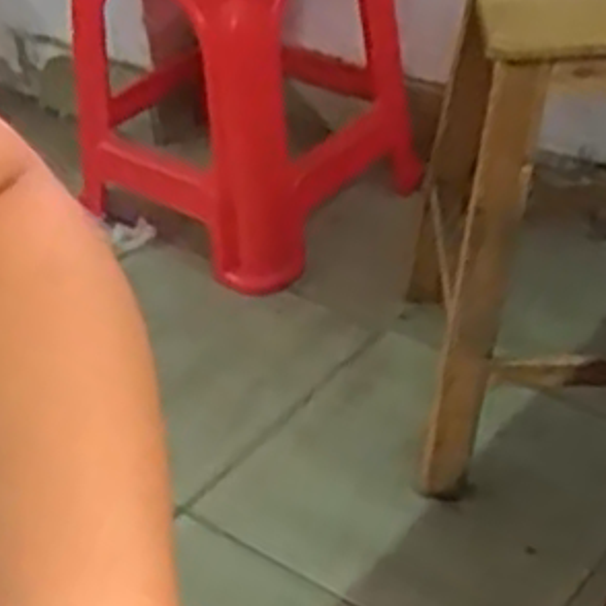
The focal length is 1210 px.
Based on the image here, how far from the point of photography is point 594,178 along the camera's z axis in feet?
5.61

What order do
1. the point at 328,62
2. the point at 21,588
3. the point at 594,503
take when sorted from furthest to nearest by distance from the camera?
the point at 328,62
the point at 594,503
the point at 21,588

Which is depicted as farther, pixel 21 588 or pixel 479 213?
pixel 479 213

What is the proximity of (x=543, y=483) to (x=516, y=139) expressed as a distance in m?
0.43

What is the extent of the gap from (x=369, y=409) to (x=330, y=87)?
0.60 meters

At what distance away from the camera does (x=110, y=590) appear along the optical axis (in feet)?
0.77

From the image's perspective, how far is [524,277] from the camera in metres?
1.61

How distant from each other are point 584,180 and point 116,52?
28.95 inches

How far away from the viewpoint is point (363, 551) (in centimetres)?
125.6

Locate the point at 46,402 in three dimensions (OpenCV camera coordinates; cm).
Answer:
(-6.0, 2.3, 28.1)

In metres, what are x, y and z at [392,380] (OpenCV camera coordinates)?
(0.109, 0.096, 1.502)

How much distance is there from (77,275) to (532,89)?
0.87m

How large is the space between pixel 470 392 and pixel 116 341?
38.83 inches

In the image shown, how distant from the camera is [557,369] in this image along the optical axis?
1261 millimetres

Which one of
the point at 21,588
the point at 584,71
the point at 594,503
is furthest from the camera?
the point at 594,503

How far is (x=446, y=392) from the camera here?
4.194 ft

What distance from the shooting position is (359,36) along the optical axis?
1.75 meters

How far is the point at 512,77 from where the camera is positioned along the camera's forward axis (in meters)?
1.11

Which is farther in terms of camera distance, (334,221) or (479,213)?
(334,221)

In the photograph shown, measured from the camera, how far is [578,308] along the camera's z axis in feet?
5.21

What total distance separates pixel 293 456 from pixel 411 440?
0.451 ft

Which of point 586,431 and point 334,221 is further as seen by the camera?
point 334,221

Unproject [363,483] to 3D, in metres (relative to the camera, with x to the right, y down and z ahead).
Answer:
(0.066, 0.196, 1.318)
